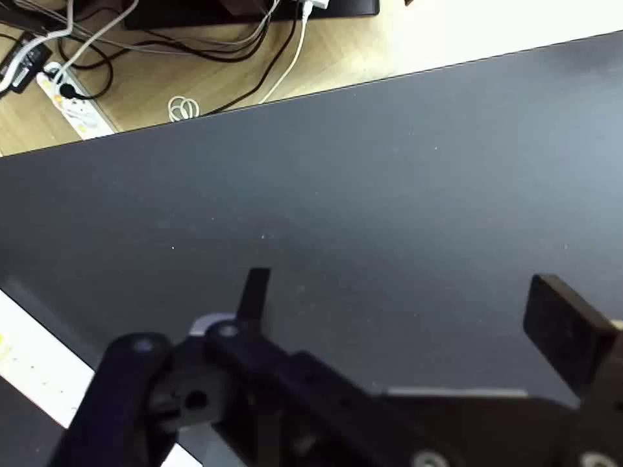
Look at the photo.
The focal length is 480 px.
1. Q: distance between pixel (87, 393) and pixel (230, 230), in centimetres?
~42.6 cm.
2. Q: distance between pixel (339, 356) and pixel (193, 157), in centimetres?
~28.0 cm.
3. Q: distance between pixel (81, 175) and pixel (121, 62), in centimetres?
~91.0 cm.
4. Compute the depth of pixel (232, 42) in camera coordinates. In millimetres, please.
~1258 mm.
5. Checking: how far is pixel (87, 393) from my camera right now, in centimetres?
~9.3 cm.
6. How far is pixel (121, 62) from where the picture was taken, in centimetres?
~126.8 cm.
